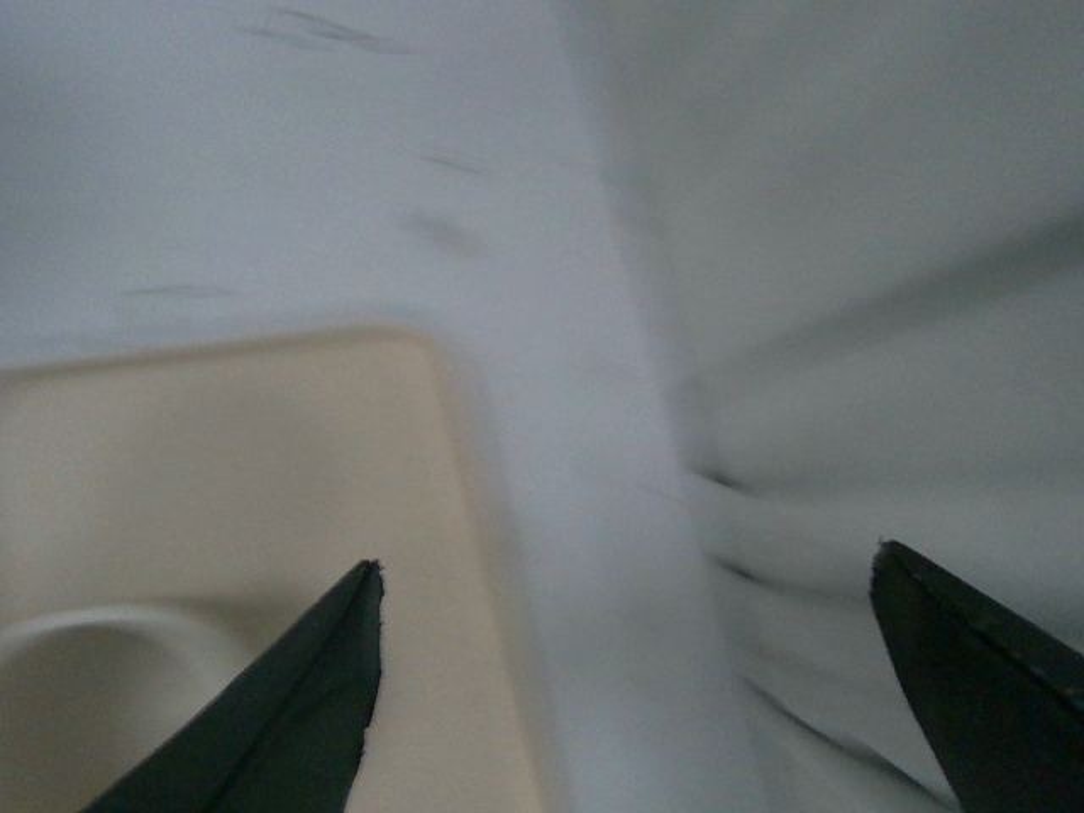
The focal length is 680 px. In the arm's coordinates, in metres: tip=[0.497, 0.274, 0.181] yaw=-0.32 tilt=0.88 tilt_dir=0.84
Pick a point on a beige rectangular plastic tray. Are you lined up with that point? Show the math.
Beige rectangular plastic tray: pixel (221, 478)
Where the gripper would land, going straight down: (327, 579)
Gap right in the image: about -0.051 m
Gap up in the image: about 0.044 m
Image right, in the arm's axes = (cos(yaw), sin(yaw)) = (cos(-0.32), sin(-0.32)) = (0.949, -0.315)
Image up, in the arm's axes = (-sin(yaw), cos(yaw)) = (0.315, 0.949)
Move = gap right * image right + gap up * image up = -0.051 * (0.949, -0.315) + 0.044 * (0.315, 0.949) = (-0.035, 0.058) m
Target = tip + move = (0.497, 0.274) + (-0.035, 0.058) = (0.462, 0.332) m
Distance to move = sqrt((-0.035)^2 + 0.058^2) = 0.068 m
Lined up (within 0.02 m)? 0.068 >= 0.02, so no
